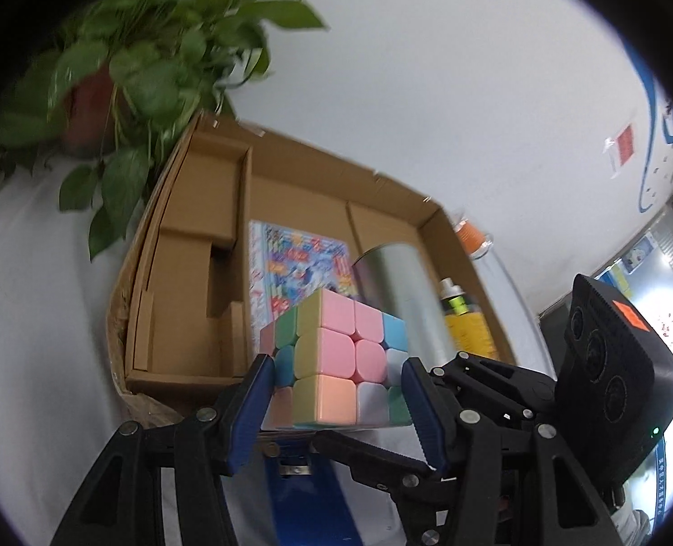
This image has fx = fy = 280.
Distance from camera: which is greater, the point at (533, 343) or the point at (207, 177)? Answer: the point at (533, 343)
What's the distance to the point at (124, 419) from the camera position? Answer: 13.5 centimeters
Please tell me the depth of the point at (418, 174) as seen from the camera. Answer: 60.2 centimeters
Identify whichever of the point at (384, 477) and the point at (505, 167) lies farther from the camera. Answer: the point at (505, 167)
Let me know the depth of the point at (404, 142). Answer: 52.4 centimeters
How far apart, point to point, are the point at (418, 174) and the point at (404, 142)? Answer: 10.2 centimeters
